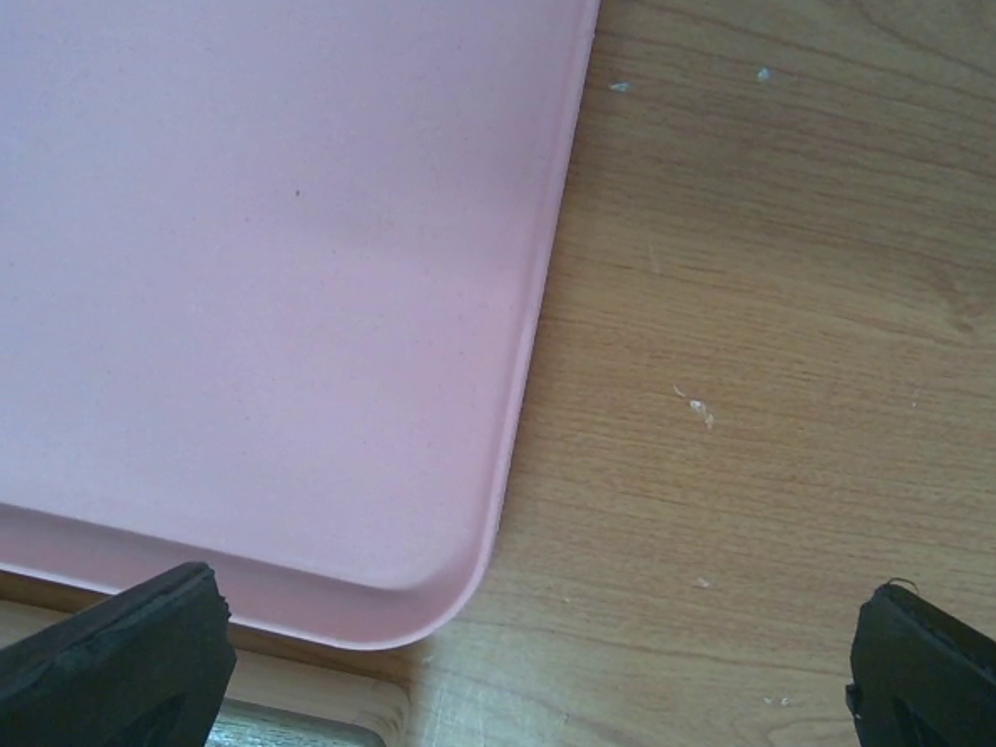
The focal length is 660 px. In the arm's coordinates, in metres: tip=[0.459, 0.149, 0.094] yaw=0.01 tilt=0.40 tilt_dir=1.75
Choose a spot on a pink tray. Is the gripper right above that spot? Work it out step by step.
Pink tray: at (281, 188)
Where the gripper would land: (567, 489)
Gap right in the picture ~ -0.076 m
Gap up in the picture ~ 0.079 m
Picture right, in the arm's axes = (cos(yaw), sin(yaw)) = (cos(0.01), sin(0.01)) = (1.000, 0.010)
Picture up, in the arm's axes = (-sin(yaw), cos(yaw)) = (-0.010, 1.000)
Move = gap right * picture right + gap up * picture up = -0.076 * (1.000, 0.010) + 0.079 * (-0.010, 1.000) = (-0.077, 0.078) m
New position = tip + move = (0.459, 0.149) + (-0.077, 0.078) = (0.382, 0.227) m
Distance to move = sqrt((-0.077)**2 + 0.078**2) = 0.110 m
Lined up (within 0.02 m)? 0.110 >= 0.02, so no
